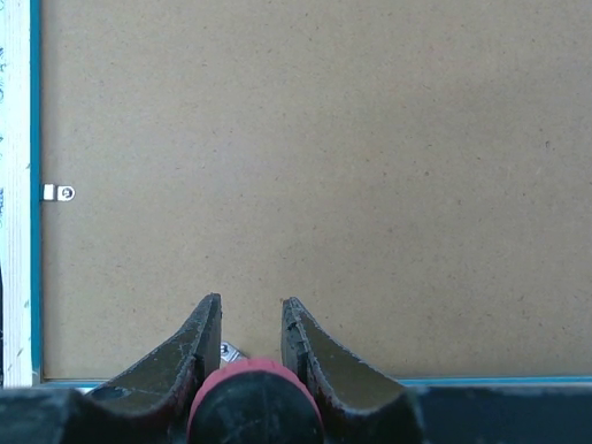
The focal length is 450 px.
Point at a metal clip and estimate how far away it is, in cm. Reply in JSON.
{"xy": [54, 192], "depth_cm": 23.1}
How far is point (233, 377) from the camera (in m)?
0.08
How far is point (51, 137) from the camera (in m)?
0.23
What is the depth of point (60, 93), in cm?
23.4
